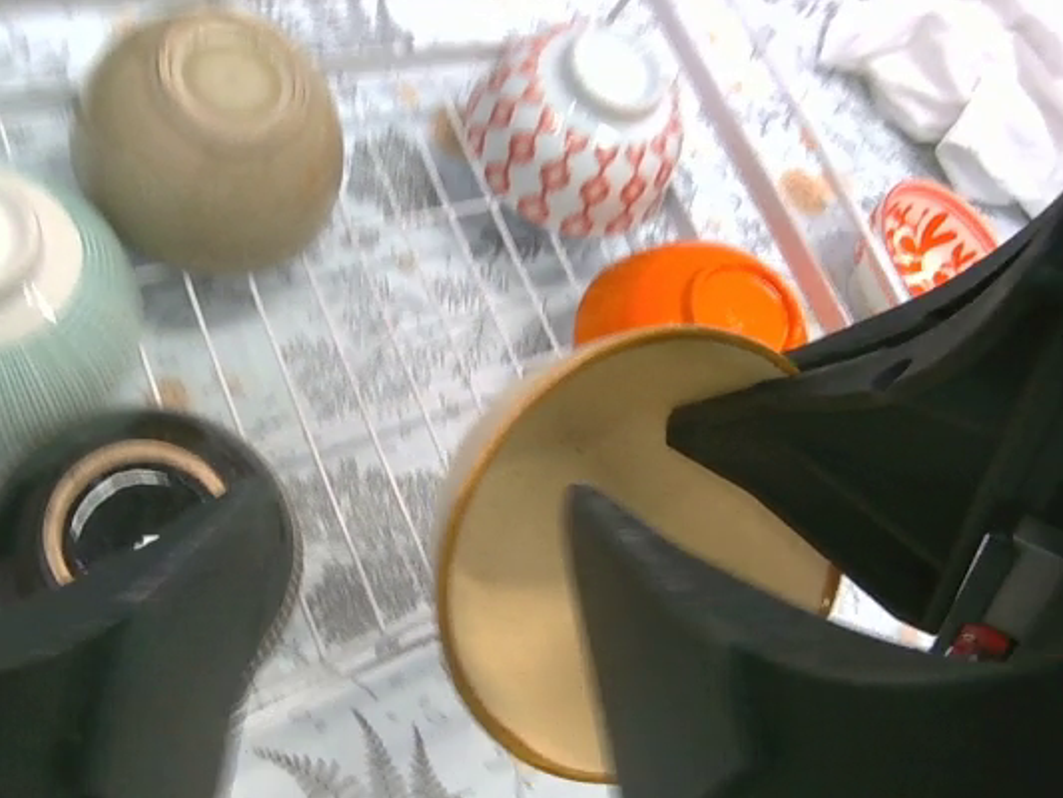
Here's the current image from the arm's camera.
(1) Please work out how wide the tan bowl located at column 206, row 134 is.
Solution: Maybe 105 millimeters.
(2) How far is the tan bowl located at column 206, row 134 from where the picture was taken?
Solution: Looks like 278 millimeters.
